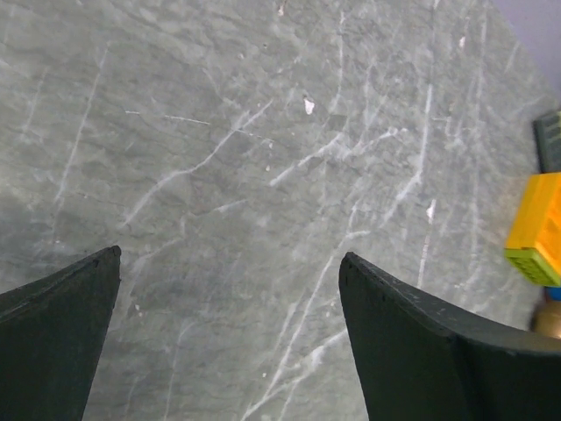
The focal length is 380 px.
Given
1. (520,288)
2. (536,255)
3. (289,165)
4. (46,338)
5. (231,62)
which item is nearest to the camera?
(46,338)

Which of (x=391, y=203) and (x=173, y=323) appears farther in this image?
(x=391, y=203)

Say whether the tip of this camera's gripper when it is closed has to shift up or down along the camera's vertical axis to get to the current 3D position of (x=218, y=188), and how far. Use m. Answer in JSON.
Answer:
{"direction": "up", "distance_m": 0.032}

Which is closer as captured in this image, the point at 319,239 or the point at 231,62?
the point at 231,62

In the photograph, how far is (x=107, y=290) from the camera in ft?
0.430

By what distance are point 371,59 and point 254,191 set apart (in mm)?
169

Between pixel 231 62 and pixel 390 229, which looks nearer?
pixel 231 62

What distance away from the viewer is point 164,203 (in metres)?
0.208

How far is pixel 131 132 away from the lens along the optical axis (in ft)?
0.646

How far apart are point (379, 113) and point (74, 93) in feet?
0.801

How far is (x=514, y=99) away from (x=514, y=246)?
0.622 feet

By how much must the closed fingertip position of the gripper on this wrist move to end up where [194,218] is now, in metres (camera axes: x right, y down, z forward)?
(-0.030, -0.013, 0.072)

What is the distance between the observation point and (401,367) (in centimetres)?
9.3

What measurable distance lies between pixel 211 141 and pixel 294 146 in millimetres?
67

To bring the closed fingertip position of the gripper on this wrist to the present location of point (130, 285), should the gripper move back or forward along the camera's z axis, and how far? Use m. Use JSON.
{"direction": "forward", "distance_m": 0.046}

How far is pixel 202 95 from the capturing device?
0.225 metres

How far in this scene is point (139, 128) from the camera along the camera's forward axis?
0.200 m

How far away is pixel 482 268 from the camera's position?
447 mm

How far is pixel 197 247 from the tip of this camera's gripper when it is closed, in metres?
0.078

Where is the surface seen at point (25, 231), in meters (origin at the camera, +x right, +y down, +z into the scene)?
(-0.118, 0.010, 0.164)

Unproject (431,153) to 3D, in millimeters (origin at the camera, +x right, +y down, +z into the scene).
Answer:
(146, -56, 385)

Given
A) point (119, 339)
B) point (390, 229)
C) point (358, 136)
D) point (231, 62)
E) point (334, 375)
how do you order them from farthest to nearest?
point (390, 229) > point (358, 136) > point (334, 375) > point (231, 62) > point (119, 339)

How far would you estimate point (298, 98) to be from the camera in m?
0.274

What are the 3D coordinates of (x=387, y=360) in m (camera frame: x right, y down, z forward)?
(0.028, 0.039, 0.101)

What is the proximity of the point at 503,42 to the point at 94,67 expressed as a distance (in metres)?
0.501

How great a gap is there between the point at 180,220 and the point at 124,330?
2.60 inches

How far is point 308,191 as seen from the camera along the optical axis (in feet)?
0.915
